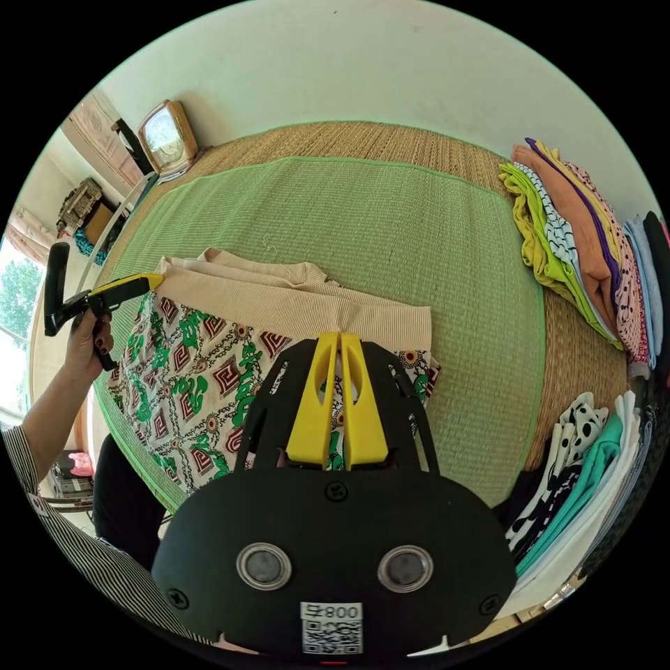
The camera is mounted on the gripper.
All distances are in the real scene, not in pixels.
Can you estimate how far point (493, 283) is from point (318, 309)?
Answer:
224mm
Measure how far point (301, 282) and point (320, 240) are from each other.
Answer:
Around 71mm, point to point.
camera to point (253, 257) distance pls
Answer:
261mm from the camera.
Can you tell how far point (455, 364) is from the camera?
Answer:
The depth is 186mm.
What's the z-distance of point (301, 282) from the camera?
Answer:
I'd estimate 229mm.
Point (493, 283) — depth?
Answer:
The depth is 197mm.
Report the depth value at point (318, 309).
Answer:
Somewhere near 214mm.
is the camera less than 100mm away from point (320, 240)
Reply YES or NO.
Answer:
NO
